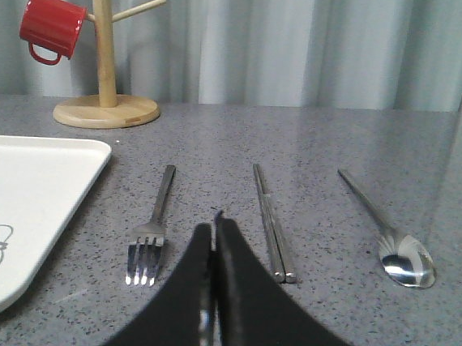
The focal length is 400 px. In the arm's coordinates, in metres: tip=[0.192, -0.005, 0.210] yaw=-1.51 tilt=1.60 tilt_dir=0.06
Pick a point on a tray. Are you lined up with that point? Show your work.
Tray: pixel (25, 176)
Spot straight below the gripper: below the picture
Gap right in the picture ≈ -0.181 m
Gap up in the picture ≈ 0.253 m
Picture right, in the arm's axes = (cos(yaw), sin(yaw)) = (cos(-1.51), sin(-1.51)) = (0.061, -0.998)
Picture up, in the arm's axes = (-sin(yaw), cos(yaw)) = (0.998, 0.061)
Move = gap right · picture right + gap up · picture up = -0.181 · (0.061, -0.998) + 0.253 · (0.998, 0.061) = (0.241, 0.196) m
Goal = tip + move = (0.192, -0.005) + (0.241, 0.196) = (0.433, 0.191) m
Length of the move = √(0.241² + 0.196²) = 0.311 m
Lined up (within 0.02 m)? 0.311 ≥ 0.02, so no
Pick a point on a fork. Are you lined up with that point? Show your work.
Fork: pixel (155, 224)
Spot straight below the gripper: below the picture
Gap right in the picture ≈ -0.046 m
Gap up in the picture ≈ 0.173 m
Picture right, in the arm's axes = (cos(yaw), sin(yaw)) = (cos(-1.51), sin(-1.51)) = (0.061, -0.998)
Picture up, in the arm's axes = (-sin(yaw), cos(yaw)) = (0.998, 0.061)
Move = gap right · picture right + gap up · picture up = -0.046 · (0.061, -0.998) + 0.173 · (0.998, 0.061) = (0.170, 0.056) m
Goal = tip + move = (0.192, -0.005) + (0.170, 0.056) = (0.362, 0.051) m
Length of the move = √(0.170² + 0.056²) = 0.179 m
Lined up (within 0.02 m)? 0.179 ≥ 0.02, so no
